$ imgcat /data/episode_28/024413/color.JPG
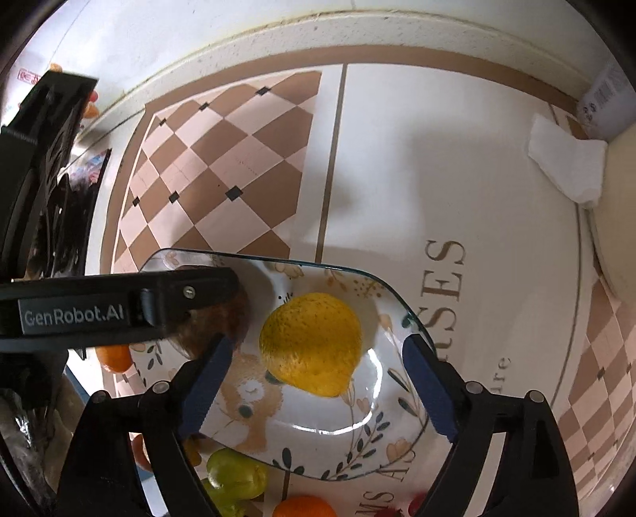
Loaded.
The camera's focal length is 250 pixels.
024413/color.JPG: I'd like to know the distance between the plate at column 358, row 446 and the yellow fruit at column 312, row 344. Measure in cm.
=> 10.3
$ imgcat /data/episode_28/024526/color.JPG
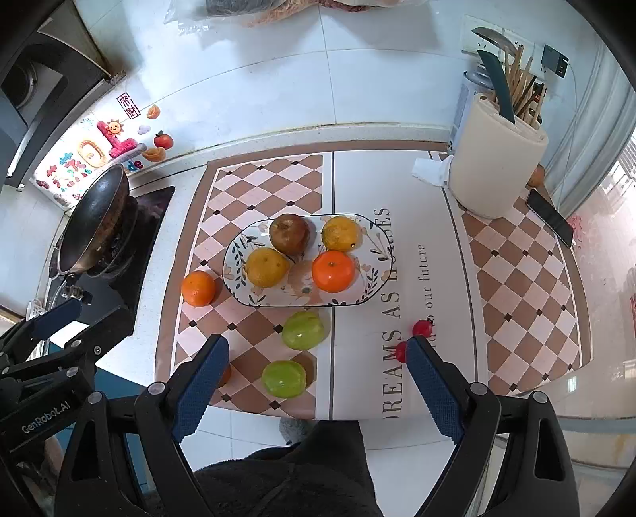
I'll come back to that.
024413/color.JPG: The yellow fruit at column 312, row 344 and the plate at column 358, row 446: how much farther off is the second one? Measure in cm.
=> 3.2
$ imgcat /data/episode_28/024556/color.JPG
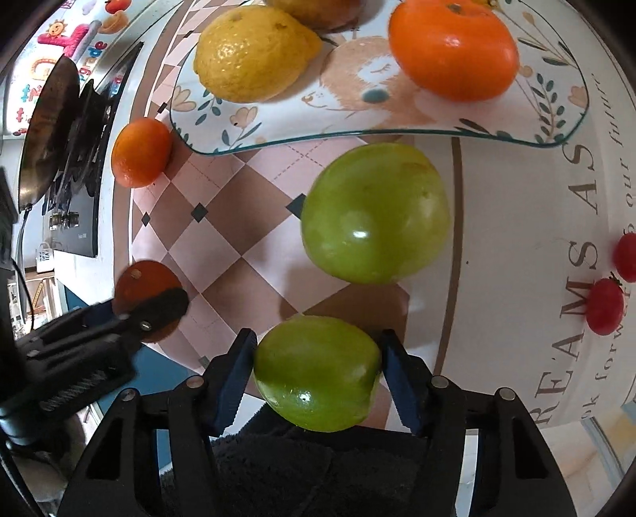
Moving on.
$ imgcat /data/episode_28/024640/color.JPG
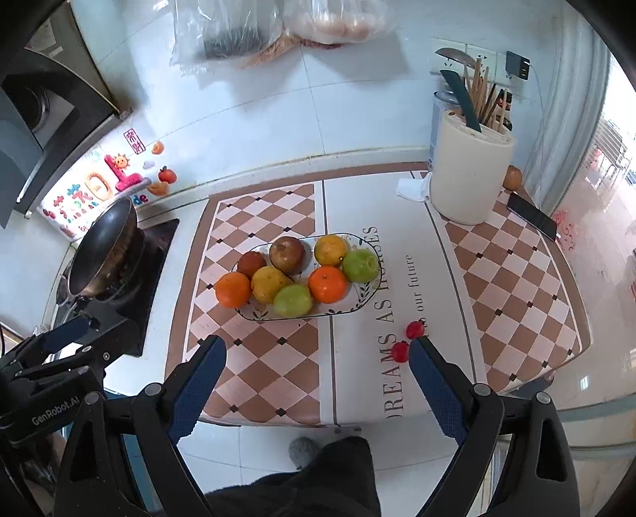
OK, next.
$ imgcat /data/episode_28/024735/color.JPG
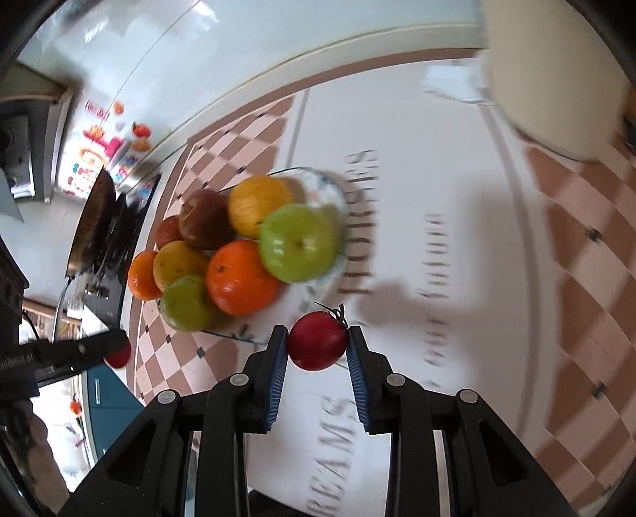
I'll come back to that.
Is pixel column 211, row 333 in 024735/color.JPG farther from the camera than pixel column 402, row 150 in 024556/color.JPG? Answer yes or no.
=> Yes.
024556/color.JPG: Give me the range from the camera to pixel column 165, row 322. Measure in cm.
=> 10.9
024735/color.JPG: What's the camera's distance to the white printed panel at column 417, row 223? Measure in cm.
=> 17.7
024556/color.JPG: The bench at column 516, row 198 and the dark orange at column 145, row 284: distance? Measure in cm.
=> 20.8
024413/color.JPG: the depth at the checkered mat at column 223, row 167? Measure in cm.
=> 20.6
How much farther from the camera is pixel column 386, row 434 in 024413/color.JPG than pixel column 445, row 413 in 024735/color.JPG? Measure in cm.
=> 7.6
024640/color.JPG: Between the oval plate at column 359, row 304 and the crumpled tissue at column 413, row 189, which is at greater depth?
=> crumpled tissue
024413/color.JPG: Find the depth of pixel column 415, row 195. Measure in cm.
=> 15.9
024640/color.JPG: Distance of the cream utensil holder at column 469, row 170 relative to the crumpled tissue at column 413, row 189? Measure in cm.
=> 17.2
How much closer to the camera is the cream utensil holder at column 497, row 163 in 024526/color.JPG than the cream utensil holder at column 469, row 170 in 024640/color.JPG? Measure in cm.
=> 6.1
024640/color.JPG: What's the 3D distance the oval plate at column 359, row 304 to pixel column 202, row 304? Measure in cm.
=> 31.7
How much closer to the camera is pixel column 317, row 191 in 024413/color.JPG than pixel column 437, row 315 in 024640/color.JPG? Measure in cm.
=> 19.2
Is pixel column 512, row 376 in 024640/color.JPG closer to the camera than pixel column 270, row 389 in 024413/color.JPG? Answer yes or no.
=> No.
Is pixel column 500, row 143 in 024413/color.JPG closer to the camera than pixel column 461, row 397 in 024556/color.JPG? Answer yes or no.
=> No.
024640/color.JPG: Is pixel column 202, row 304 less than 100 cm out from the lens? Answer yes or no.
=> Yes.
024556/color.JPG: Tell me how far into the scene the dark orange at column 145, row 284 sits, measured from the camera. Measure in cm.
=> 11.7
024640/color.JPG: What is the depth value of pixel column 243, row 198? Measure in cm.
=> 61.6
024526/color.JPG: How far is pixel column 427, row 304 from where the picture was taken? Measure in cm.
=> 35.4
